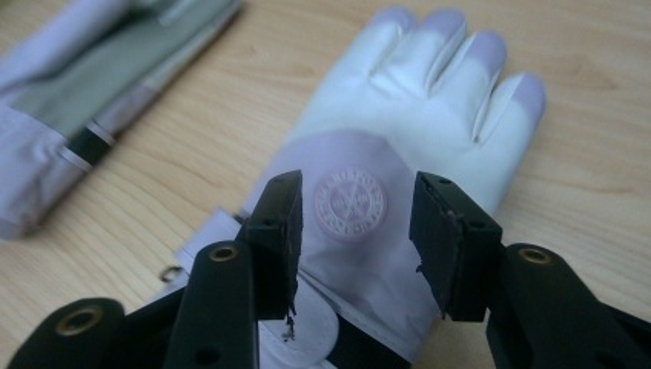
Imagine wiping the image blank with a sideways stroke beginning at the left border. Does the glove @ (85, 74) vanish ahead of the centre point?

yes

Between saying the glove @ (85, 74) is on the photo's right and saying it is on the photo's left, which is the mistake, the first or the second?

the first

